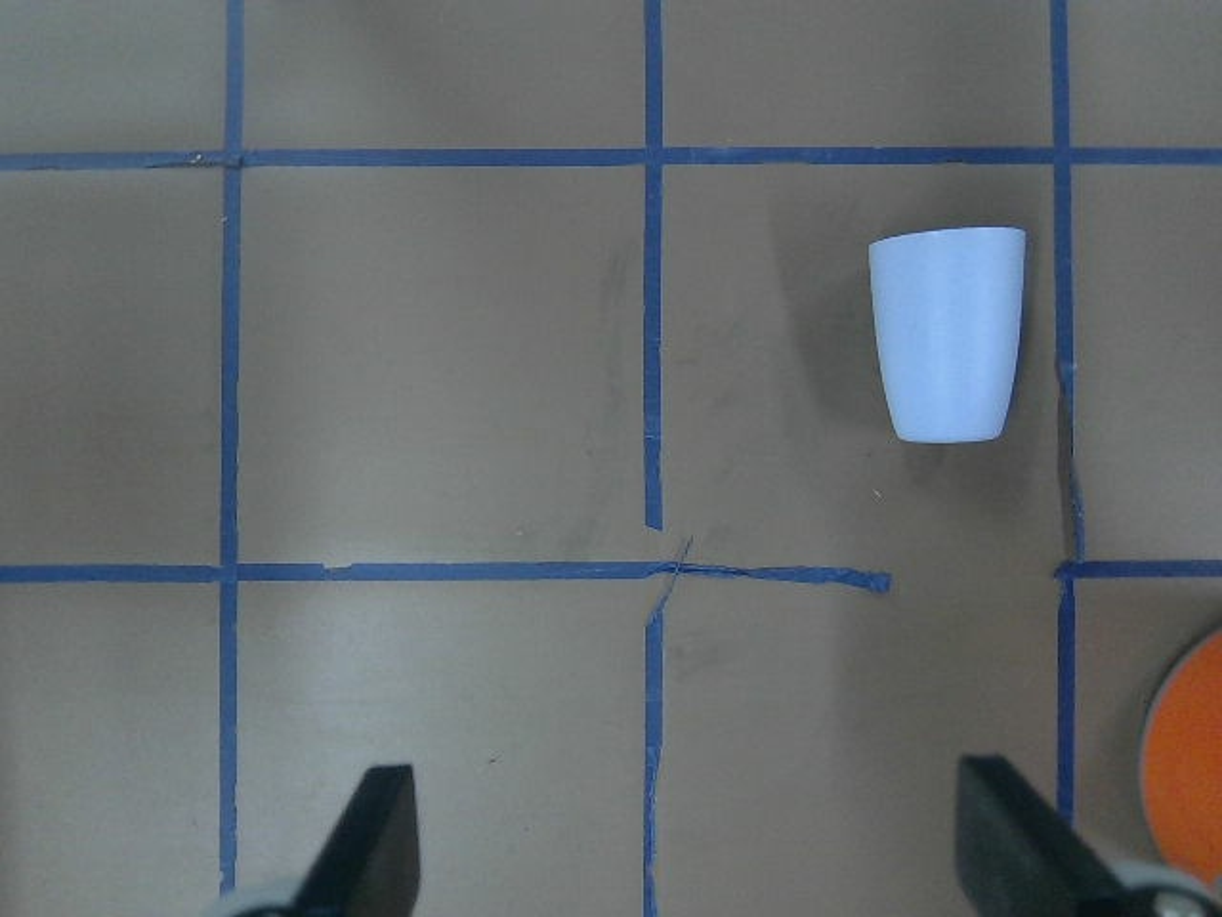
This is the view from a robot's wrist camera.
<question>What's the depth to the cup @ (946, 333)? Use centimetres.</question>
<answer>Estimated at 45.1 centimetres.</answer>
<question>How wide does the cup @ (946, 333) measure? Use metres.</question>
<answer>About 0.073 metres, judging by the image.</answer>
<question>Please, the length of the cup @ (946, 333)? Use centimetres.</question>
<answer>Estimated 10.9 centimetres.</answer>
